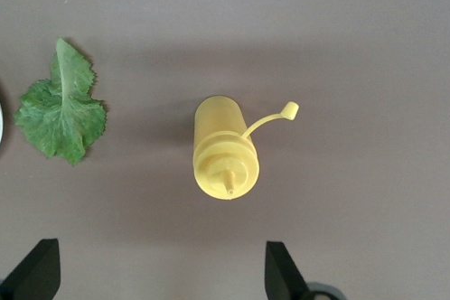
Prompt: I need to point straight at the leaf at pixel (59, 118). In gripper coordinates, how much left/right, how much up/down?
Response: left 0.163 m, up 0.028 m

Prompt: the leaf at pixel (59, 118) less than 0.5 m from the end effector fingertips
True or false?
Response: true

